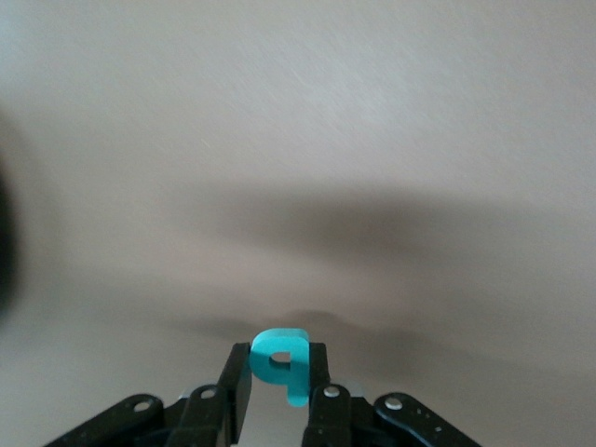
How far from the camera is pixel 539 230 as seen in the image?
0.556ft

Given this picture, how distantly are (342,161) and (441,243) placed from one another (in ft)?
0.209

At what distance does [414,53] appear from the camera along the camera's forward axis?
161mm

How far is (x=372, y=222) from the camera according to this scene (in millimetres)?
180

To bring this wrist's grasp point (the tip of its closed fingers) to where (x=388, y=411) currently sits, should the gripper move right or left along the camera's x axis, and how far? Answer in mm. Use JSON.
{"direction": "right", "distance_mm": 36}

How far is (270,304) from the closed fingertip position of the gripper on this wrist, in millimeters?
40

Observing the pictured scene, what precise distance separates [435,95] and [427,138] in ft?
0.063

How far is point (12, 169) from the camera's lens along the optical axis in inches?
8.00

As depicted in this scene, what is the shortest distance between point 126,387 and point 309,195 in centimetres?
16.9

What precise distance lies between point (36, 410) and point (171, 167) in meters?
0.194

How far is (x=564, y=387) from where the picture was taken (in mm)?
184

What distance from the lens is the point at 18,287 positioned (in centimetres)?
22.0

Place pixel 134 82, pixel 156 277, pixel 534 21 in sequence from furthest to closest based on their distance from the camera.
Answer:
pixel 156 277
pixel 134 82
pixel 534 21

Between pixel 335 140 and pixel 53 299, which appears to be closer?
pixel 335 140

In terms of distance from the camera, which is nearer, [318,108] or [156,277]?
[318,108]

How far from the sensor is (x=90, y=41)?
181 millimetres

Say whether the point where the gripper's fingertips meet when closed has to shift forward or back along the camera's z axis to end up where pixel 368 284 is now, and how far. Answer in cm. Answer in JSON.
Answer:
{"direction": "forward", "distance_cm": 2.3}

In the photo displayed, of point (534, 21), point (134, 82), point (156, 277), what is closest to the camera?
point (534, 21)

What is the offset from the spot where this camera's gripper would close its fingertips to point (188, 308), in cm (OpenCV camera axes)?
(-5.4, -1.6, 4.2)

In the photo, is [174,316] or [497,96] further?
[174,316]

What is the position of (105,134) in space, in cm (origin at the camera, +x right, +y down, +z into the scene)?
(-10.4, -5.0, 19.1)

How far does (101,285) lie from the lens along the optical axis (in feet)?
0.692

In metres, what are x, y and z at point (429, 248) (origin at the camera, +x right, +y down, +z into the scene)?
(0.064, 0.010, 0.179)

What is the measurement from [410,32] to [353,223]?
91 millimetres

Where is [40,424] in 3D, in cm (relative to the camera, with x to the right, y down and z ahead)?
(-17.5, 13.2, 24.1)

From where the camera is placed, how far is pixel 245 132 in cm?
18.0

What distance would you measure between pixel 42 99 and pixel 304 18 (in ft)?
0.478
